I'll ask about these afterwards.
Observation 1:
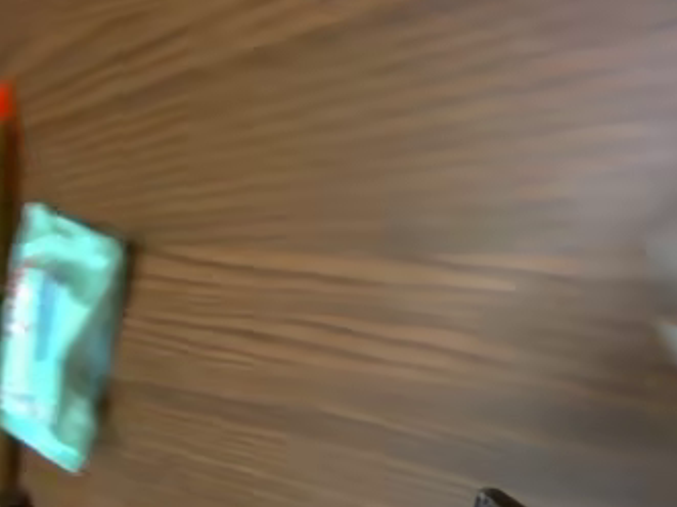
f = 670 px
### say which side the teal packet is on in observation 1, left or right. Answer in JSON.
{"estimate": "left"}

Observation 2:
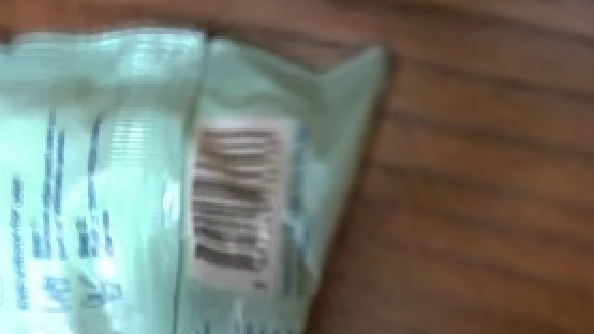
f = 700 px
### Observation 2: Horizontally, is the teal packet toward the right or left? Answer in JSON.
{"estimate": "left"}

